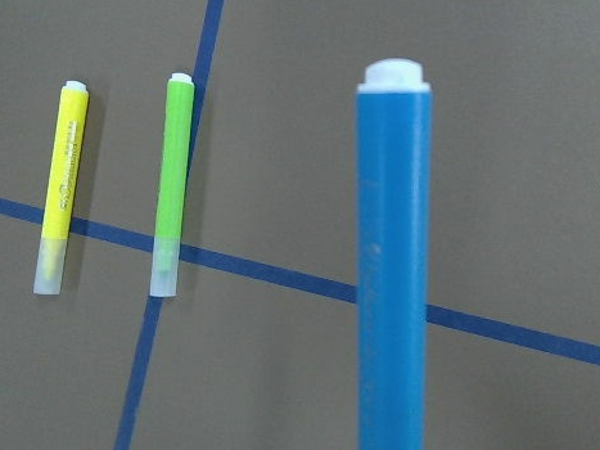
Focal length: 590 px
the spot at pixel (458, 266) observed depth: 32.3 cm
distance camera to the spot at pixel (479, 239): 32.0 cm
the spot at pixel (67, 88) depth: 37.3 cm
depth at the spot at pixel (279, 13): 35.1 cm
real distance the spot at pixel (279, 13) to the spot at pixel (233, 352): 20.3 cm
